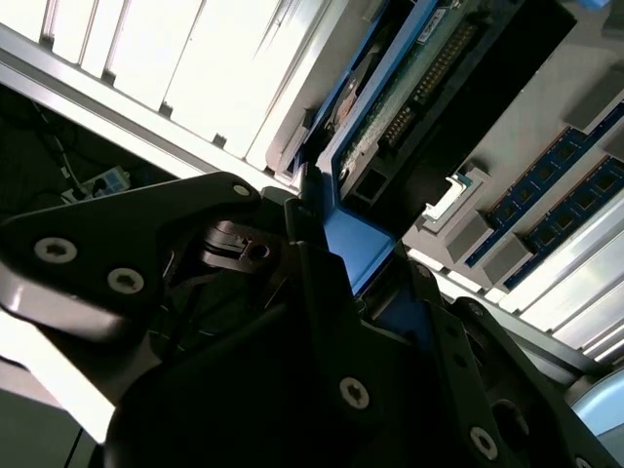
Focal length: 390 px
Input: Find the difference in distance from the camera, the spot at (389,111) versus the spot at (463,136). I need it in meters.
Output: 0.023
Input: Distance of the spot at (583,204) from the lens in meters?
Output: 0.249
Input: How far is the disk at pixel (405,93) located from the spot at (583,204) in meters?
Output: 0.201
Input: Taking depth into account, what's the distance between the spot at (333,61) and the spot at (119,145) in meters?
Output: 0.157
Input: By how much does the camera's distance to the spot at (195,79) exceed its distance to the spot at (275,270) in meters?
Output: 0.135
Input: Find the distance between the spot at (333,61) and the camera. I need it in meters.
Output: 0.234
Input: How far from the spot at (275,270) is the spot at (463,136) in meters?
Output: 0.062
Input: I'd like the distance from the camera to the disk at pixel (405,93). I need it in meters.
Output: 0.117
